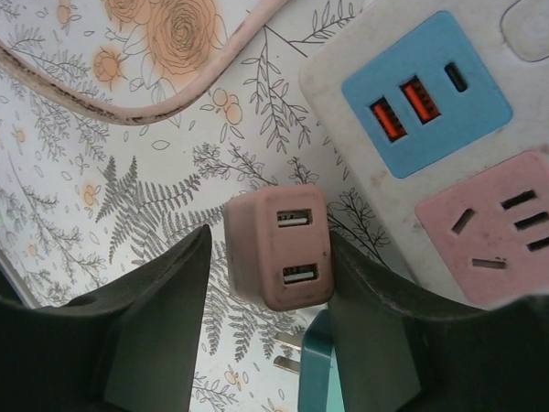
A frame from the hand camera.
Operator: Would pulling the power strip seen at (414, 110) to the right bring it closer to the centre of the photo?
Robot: no
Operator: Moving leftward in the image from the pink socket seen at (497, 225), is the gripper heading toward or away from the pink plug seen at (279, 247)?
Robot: toward
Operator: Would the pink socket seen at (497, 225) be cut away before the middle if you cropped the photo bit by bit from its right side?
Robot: yes
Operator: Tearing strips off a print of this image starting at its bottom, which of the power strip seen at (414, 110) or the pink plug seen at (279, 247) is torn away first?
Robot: the pink plug
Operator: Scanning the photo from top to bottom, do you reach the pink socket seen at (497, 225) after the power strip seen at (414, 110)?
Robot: yes
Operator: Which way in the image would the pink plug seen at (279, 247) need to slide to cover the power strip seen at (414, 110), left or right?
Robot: right
